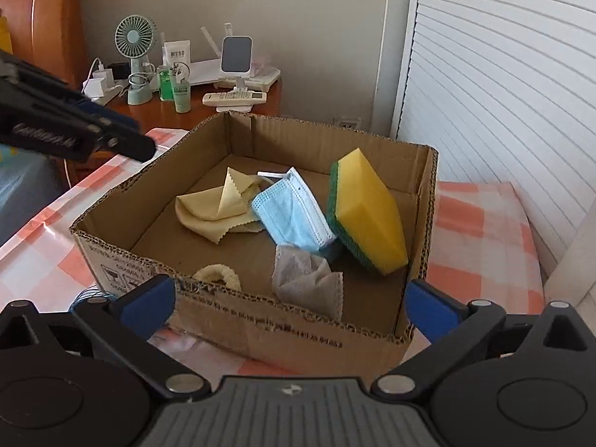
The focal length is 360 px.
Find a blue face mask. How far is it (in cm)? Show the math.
Location: (291, 215)
Edges: (269, 233), (316, 201)
Apparent size = sqrt((316 - 269)^2 + (233 - 201)^2) = 57 px
Real size ≈ 4.8 cm
Distance = focal length * real size / apparent size = 360 * 4.8 / 57 = 30.3 cm
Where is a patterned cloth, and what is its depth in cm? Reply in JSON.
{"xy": [467, 265], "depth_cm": 31.9}
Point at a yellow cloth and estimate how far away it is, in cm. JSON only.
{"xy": [211, 212], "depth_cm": 33.2}
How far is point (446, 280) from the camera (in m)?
0.305
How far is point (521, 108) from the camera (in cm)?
40.5
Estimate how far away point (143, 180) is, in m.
0.314
